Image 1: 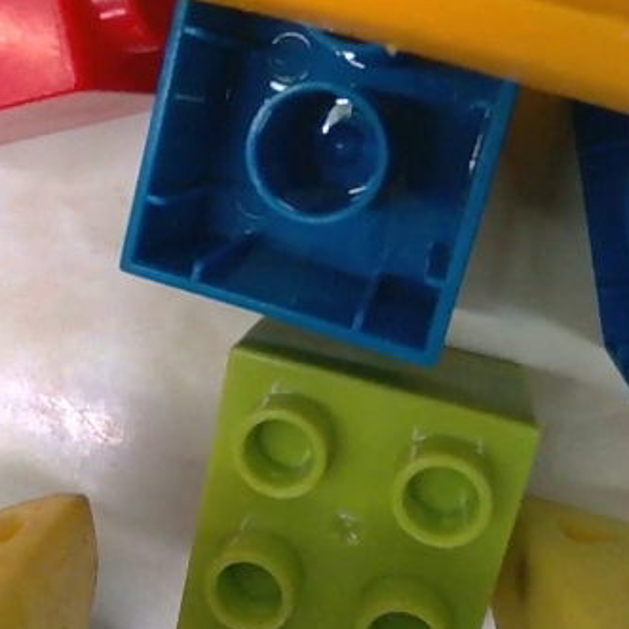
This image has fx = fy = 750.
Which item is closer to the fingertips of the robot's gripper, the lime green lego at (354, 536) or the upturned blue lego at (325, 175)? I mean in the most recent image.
the lime green lego
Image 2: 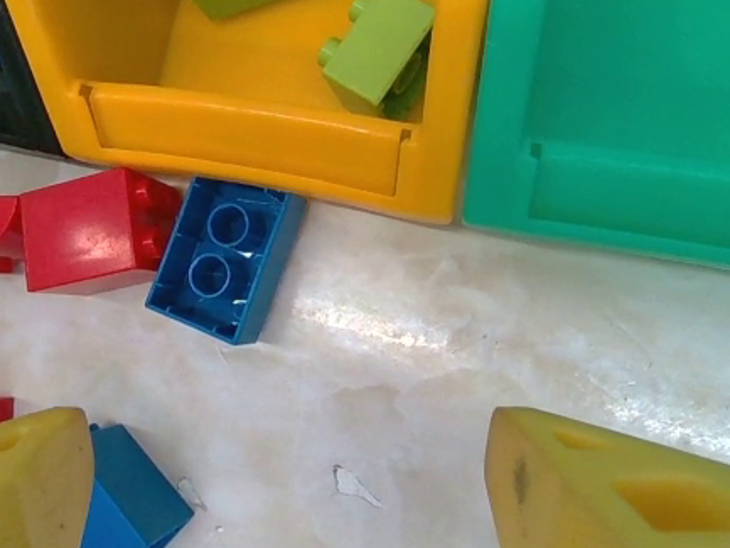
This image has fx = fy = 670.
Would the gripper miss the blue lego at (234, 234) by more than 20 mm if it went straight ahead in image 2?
yes
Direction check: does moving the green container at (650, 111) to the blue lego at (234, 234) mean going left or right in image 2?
left
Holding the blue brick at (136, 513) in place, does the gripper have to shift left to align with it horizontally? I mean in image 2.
yes
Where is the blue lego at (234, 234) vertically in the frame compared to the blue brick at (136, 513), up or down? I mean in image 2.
up
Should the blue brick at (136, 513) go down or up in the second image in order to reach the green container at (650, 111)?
up
